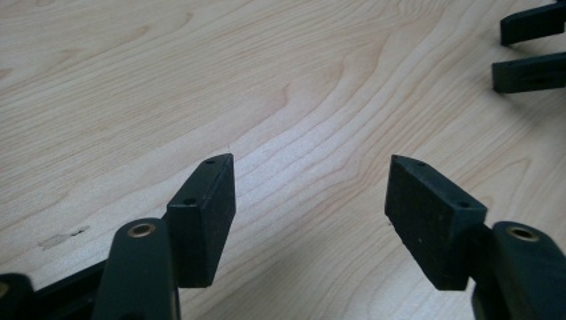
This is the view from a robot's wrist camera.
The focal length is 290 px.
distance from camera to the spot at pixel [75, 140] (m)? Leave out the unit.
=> 0.150
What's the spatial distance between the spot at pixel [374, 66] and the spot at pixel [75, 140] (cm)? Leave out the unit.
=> 19.5
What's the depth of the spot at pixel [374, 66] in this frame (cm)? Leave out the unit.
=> 21.2
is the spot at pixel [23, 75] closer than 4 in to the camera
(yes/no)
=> No
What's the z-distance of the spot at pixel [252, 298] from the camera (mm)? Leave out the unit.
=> 125
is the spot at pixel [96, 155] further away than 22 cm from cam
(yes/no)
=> No
